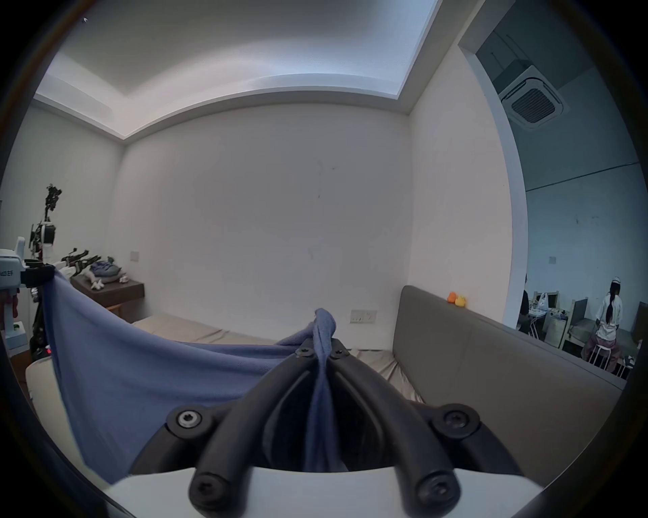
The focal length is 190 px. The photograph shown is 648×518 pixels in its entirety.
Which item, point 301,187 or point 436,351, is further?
point 301,187

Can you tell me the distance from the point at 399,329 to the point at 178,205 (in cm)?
193.9

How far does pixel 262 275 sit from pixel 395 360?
42.70 inches

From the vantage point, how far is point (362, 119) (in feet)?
4.024

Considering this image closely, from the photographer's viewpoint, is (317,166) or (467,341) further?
(317,166)

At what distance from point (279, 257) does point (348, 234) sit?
0.482 meters

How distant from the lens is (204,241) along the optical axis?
4.137ft

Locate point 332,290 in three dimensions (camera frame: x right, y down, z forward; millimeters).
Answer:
(57, 205, 1247)

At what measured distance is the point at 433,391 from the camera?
0.605m

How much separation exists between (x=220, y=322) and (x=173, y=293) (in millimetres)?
523

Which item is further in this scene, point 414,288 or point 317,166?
point 317,166

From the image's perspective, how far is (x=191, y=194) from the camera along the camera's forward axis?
4.124 ft

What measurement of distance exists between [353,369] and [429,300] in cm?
93.0

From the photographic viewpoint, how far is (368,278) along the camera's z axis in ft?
4.064

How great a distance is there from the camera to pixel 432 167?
3.151 feet

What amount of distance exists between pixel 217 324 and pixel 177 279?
0.518m

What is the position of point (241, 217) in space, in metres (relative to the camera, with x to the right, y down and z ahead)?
(-0.583, -0.297, 1.254)

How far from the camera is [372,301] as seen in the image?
1.239 metres

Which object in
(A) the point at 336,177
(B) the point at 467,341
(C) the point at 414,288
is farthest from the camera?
(A) the point at 336,177

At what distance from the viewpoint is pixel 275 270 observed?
125.5 cm

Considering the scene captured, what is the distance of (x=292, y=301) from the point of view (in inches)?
49.42

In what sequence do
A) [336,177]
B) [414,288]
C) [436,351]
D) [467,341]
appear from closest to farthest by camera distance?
1. [467,341]
2. [436,351]
3. [414,288]
4. [336,177]

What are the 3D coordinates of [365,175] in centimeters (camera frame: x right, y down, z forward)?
(29.0, -58.5, 123.0)
